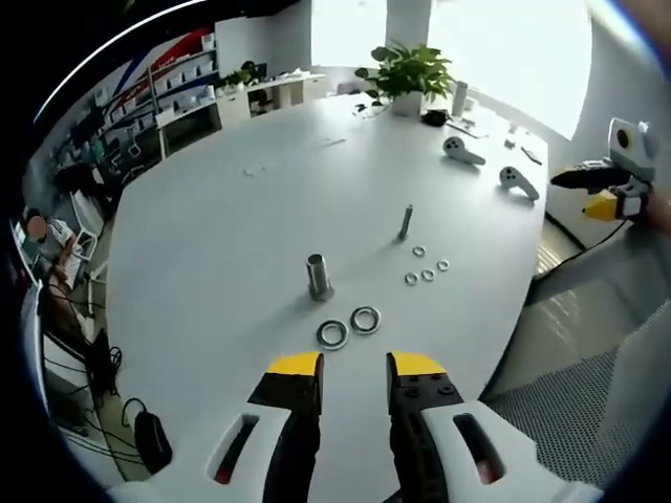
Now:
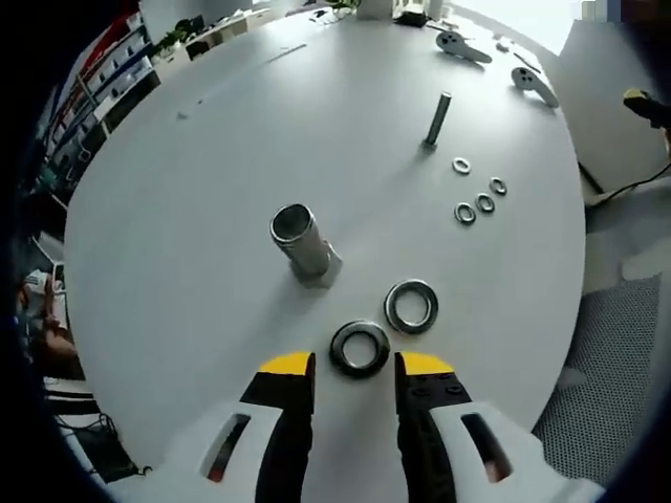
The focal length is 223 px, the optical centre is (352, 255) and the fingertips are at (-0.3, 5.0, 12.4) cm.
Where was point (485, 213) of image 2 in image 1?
[426, 281]
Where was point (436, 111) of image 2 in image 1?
[404, 217]
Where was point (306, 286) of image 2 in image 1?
[313, 299]
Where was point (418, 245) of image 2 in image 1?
[377, 291]
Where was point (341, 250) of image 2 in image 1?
[334, 285]
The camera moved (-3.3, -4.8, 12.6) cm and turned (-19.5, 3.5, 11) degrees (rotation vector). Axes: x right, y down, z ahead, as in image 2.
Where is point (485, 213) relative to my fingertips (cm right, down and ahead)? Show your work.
Match in image 1: (426, 281)
Lens distortion: too large to triangulate
Depth: about 15.9 cm
Right of the camera: about 11.1 cm
Down from the camera: about -3.5 cm
Offset = (right, down, depth) - fingertips = (11.1, -3.5, 15.9) - (-0.3, 5.0, 12.4) = (11.4, -8.5, 3.5) cm
Between the fingers? no
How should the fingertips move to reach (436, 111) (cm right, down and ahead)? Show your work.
Match in image 1: (404, 217)
Lens distortion: too large to triangulate
Depth: about 14.3 cm
Right of the camera: about 6.8 cm
Down from the camera: about -11.6 cm
Offset = (right, down, depth) - fingertips = (6.8, -11.6, 14.3) - (-0.3, 5.0, 12.4) = (7.1, -16.6, 1.9) cm
Between the fingers? no
